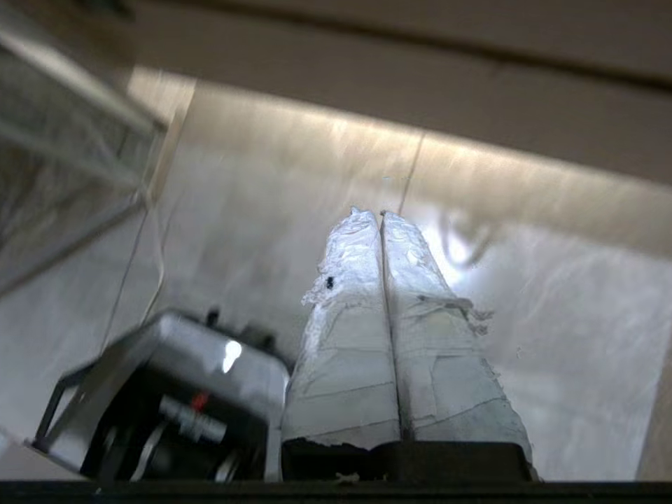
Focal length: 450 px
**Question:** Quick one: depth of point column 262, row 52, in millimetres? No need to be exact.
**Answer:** ~645 mm.

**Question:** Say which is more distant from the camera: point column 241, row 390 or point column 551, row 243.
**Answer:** Point column 551, row 243.

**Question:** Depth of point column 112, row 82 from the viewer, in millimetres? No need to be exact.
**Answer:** ~839 mm.

